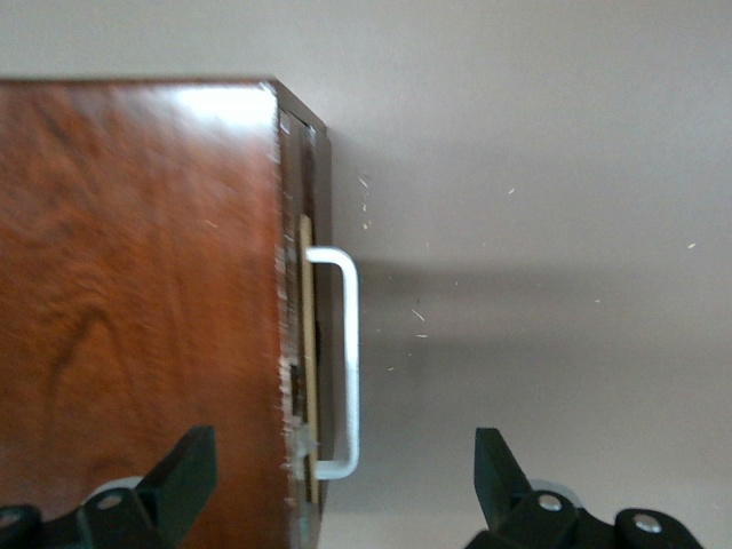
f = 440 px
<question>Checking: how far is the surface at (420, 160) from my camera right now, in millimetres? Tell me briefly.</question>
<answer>The range from the camera to the surface at (420, 160) is 413 mm.</answer>
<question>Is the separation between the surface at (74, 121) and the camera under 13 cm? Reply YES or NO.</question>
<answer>NO</answer>
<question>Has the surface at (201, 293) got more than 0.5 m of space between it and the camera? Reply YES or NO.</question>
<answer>NO</answer>
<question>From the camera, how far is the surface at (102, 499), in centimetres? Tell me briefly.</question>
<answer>Along the camera's viewing axis, the surface at (102, 499) is 10.9 cm out.</answer>
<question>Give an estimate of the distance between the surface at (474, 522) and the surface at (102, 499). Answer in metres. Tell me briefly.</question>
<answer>The estimated distance from the surface at (102, 499) to the surface at (474, 522) is 0.489 m.</answer>
